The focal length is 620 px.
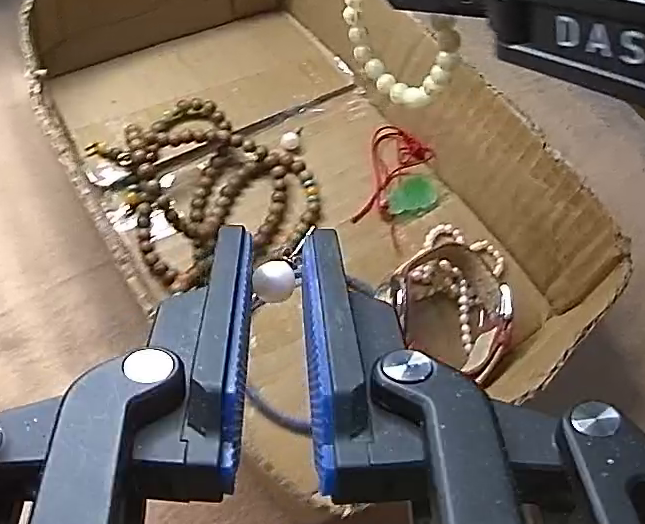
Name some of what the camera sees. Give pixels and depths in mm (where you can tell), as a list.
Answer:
- white pearl (275, 280)
- green pendant (408, 197): 299 mm
- cream bead bracelet (394, 39)
- cardboard box (559, 180): 261 mm

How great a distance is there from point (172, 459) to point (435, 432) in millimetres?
33

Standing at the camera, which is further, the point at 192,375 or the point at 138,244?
the point at 138,244

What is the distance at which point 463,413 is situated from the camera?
8.0 cm

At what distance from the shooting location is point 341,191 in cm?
29.9

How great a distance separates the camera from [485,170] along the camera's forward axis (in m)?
0.292

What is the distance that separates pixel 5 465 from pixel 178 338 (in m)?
0.034

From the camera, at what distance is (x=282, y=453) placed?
231mm

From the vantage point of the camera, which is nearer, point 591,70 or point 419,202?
point 591,70

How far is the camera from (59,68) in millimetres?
291

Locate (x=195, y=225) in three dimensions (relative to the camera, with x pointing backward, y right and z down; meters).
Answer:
(-0.268, -0.056, -0.015)

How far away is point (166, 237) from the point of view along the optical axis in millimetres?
267

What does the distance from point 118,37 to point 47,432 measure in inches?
10.82

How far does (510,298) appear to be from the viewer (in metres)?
0.283

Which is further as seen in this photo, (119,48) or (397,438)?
(119,48)

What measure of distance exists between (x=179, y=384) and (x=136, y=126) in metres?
0.231

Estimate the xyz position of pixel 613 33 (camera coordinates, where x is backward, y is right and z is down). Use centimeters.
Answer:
(-8.4, 4.7, -3.3)

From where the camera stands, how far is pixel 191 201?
0.277 m
